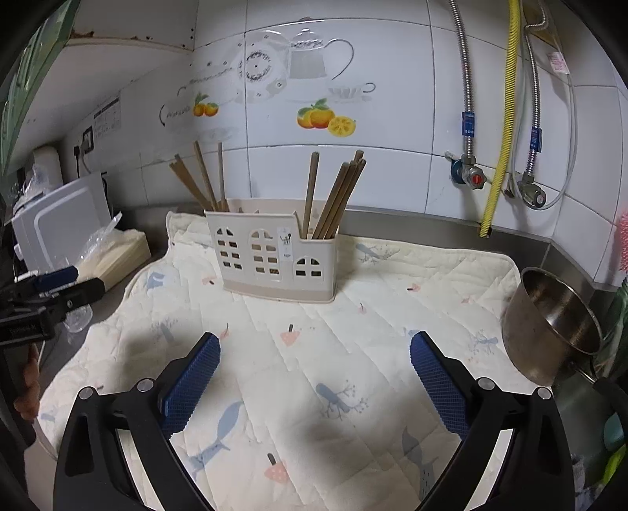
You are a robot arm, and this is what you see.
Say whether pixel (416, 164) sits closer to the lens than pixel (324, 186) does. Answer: Yes
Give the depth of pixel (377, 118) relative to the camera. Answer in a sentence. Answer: That's 332 mm.
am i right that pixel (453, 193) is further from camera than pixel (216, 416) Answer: Yes
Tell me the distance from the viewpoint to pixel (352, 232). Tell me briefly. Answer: Maybe 420 mm.
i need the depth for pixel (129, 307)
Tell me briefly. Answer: Looks like 342 mm.
